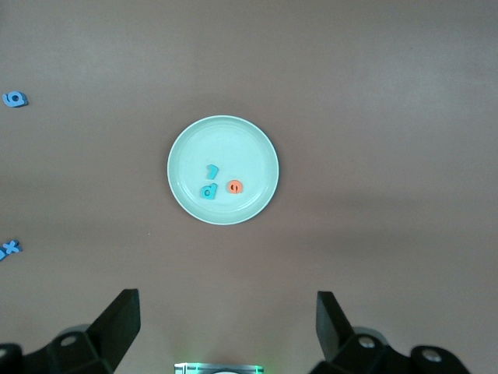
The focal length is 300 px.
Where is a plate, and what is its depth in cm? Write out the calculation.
Location: (222, 160)
Opposite edges: (167, 170), (278, 170)
Span in the image = 278 - 167 = 111 px
Physical span ≈ 19.7 cm
Depth = focal length * physical span / span in the image = 300 * 19.7 / 111 = 53.2 cm
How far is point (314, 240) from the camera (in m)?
0.60
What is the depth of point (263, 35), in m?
0.51
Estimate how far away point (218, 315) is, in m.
0.63
